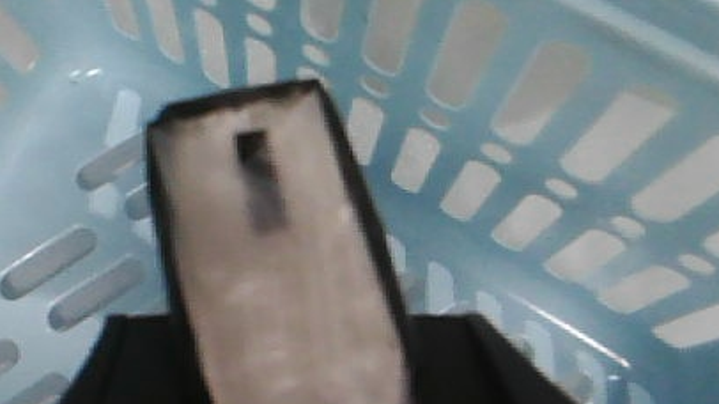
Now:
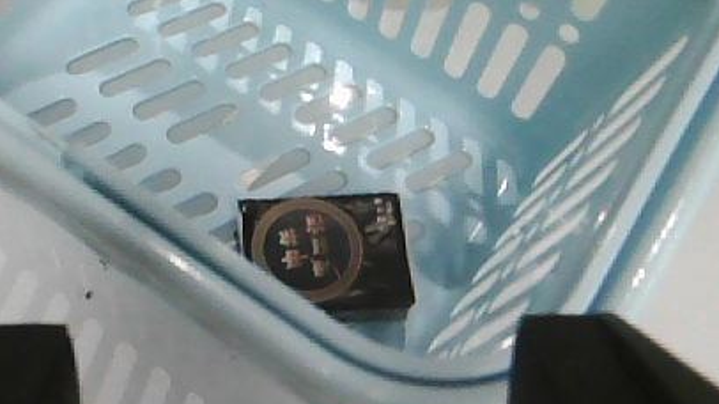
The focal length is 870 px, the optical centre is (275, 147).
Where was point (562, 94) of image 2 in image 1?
out of view
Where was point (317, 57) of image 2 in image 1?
hidden
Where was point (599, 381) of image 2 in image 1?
on the gripper
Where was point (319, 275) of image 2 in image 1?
out of view
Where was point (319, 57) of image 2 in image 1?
hidden
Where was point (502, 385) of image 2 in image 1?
out of view
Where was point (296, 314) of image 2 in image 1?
out of view
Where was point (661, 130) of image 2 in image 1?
out of view
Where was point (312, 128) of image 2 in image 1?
hidden
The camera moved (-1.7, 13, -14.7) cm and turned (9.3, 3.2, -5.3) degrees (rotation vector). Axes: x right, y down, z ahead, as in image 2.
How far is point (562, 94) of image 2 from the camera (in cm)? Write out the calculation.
Same point in image 1: out of view, so can't triangulate
Depth by eye: about 38.5 cm
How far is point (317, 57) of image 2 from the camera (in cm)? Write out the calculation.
Same point in image 1: hidden, so can't triangulate
Depth by eye: about 46.3 cm
